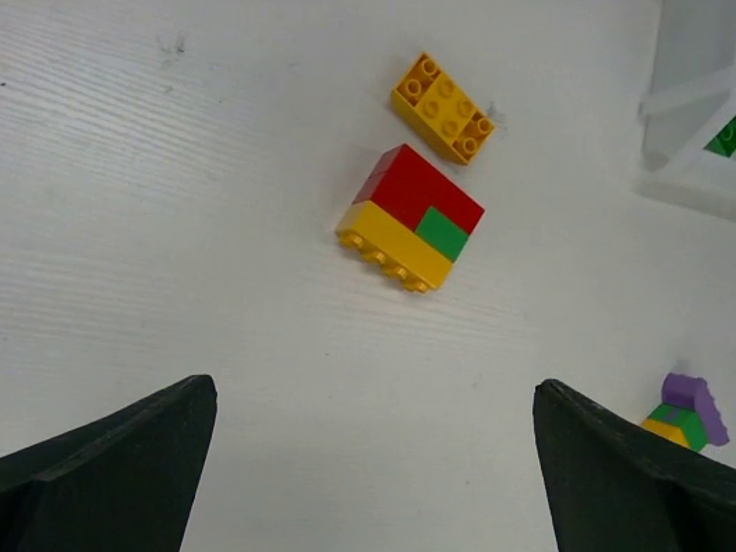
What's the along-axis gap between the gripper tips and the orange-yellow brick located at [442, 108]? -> 8.6 in.
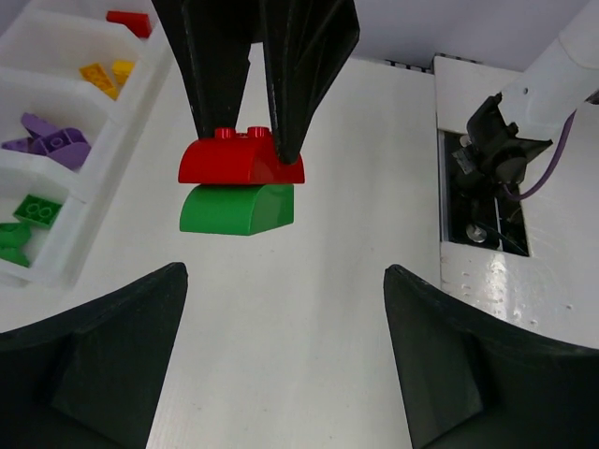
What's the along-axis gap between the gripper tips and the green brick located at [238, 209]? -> 0.4 in.
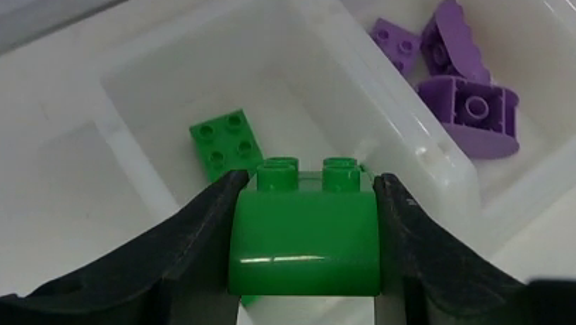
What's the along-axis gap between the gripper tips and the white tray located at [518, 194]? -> 2.9 in.
